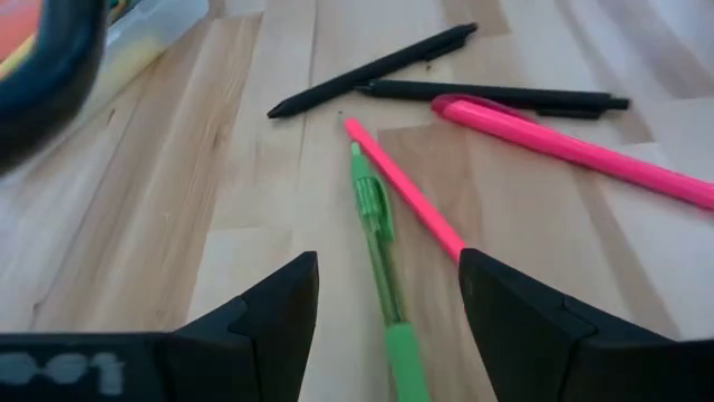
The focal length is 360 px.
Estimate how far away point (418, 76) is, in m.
0.223
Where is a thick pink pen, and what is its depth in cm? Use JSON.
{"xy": [489, 117], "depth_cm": 18.4}
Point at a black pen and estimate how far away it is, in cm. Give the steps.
Position in the image: (447, 40)
Edges: (268, 117), (476, 29)
Span in the image = sqrt((476 - 268)^2 + (117 - 29)^2) = 226 px
Physical span: about 14.4 cm
Distance = focal length * physical span / span in the image = 360 * 14.4 / 226 = 22.9 cm
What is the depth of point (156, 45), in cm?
26.6
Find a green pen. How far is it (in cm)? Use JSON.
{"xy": [370, 190], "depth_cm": 17.2}
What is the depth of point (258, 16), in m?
0.290
